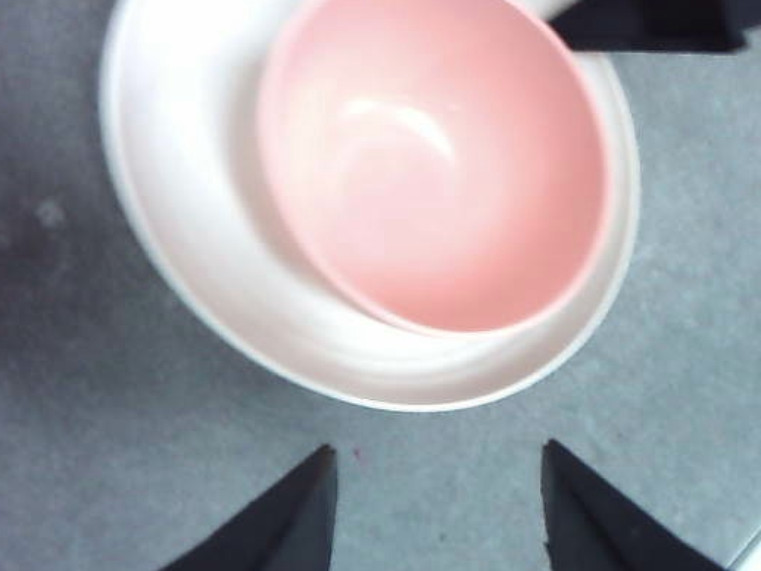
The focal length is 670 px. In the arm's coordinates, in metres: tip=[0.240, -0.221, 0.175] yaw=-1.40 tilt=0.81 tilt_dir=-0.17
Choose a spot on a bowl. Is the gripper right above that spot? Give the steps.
Bowl: at (433, 147)
Going straight down, the gripper lands at: (315, 526)
Gap right in the image ≈ 0.034 m
Gap up in the image ≈ 0.154 m
Image right, in the arm's axes = (cos(yaw), sin(yaw)) = (cos(-1.40), sin(-1.40)) = (0.170, -0.985)
Image up, in the arm's axes = (-sin(yaw), cos(yaw)) = (0.985, 0.170)
Move = gap right * image right + gap up * image up = 0.034 * (0.170, -0.985) + 0.154 * (0.985, 0.170) = (0.157, -0.007) m
New position = tip + move = (0.240, -0.221) + (0.157, -0.007) = (0.397, -0.228) m
Distance to move = sqrt(0.157^2 + (-0.007)^2) = 0.157 m
Lined up (within 0.02 m)? 0.157 >= 0.02, so no
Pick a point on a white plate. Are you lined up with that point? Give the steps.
White plate: at (200, 13)
Going straight down, the gripper lands at: (315, 526)
Gap right in the image ≈ -0.064 m
Gap up in the image ≈ 0.173 m
Image right, in the arm's axes = (cos(yaw), sin(yaw)) = (cos(-1.40), sin(-1.40)) = (0.170, -0.985)
Image up, in the arm's axes = (-sin(yaw), cos(yaw)) = (0.985, 0.170)
Move = gap right * image right + gap up * image up = -0.064 * (0.170, -0.985) + 0.173 * (0.985, 0.170) = (0.160, 0.092) m
New position = tip + move = (0.240, -0.221) + (0.160, 0.092) = (0.400, -0.129) m
Distance to move = sqrt(0.160^2 + 0.092^2) = 0.185 m
Lined up (within 0.02 m)? 0.185 >= 0.02, so no
